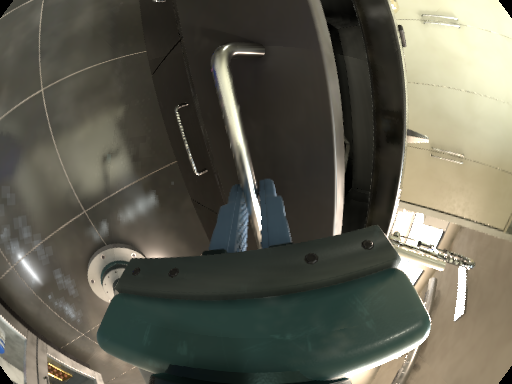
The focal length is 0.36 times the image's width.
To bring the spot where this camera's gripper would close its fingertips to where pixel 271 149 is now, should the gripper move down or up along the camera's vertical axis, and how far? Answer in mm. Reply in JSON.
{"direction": "up", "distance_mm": 36}

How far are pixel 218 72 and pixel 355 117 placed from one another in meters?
0.53

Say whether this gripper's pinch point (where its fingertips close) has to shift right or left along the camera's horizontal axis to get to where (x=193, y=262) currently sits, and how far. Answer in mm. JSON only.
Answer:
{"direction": "left", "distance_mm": 22}

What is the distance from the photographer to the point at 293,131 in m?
0.13

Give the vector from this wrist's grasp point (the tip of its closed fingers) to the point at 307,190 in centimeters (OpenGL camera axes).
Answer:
(4.4, 0.1, 0.5)

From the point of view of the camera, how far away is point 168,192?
88.9cm

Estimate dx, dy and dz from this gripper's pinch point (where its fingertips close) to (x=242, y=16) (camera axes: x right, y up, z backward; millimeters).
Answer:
(-9, 138, 53)

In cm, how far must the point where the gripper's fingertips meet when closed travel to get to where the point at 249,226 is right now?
11.0

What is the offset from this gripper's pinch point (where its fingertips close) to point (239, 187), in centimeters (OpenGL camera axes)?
(-1.1, 0.4, 1.0)

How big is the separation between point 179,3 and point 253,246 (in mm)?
354

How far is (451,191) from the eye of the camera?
3.436 feet

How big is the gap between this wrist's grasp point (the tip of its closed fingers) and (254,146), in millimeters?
45

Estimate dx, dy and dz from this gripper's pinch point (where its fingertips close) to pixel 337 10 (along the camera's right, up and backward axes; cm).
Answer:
(18.1, 39.9, -8.8)

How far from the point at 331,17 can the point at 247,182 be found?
48.2 cm

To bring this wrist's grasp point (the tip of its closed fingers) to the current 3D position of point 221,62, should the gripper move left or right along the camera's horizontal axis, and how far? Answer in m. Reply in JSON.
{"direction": "left", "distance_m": 0.019}

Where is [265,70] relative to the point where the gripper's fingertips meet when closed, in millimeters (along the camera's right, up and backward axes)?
(9, 90, 35)

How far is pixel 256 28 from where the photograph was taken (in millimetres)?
100

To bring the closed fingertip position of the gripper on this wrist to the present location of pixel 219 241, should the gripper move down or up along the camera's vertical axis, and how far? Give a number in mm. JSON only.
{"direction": "down", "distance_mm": 25}

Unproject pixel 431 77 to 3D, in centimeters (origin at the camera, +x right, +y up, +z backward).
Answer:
(140.7, 91.8, -80.4)

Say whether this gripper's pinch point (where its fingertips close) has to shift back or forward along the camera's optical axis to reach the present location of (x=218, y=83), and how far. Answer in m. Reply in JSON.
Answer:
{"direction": "back", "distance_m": 0.056}
